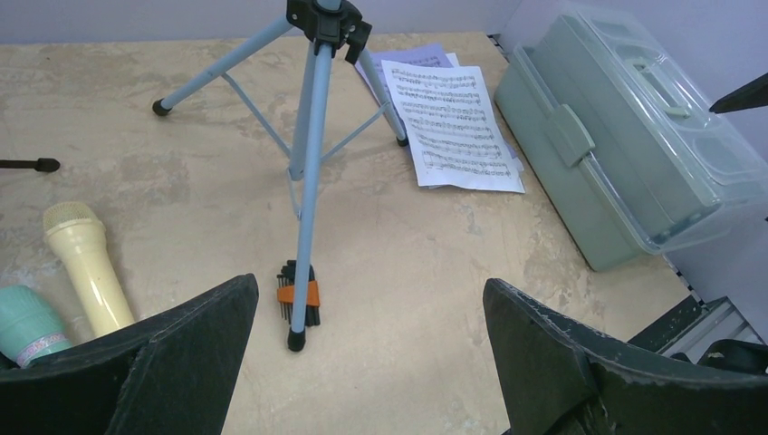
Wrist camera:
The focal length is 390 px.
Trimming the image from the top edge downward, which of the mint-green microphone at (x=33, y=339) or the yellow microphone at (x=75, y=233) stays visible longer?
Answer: the mint-green microphone
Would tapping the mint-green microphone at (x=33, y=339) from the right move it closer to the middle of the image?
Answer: no
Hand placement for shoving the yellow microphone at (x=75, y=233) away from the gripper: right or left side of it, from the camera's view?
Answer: right
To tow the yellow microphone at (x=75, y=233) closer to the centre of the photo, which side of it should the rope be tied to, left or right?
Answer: right
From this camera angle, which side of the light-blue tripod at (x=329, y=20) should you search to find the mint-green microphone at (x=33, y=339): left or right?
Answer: left
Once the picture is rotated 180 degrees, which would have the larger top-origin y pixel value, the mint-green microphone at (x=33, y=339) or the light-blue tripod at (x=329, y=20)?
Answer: the light-blue tripod
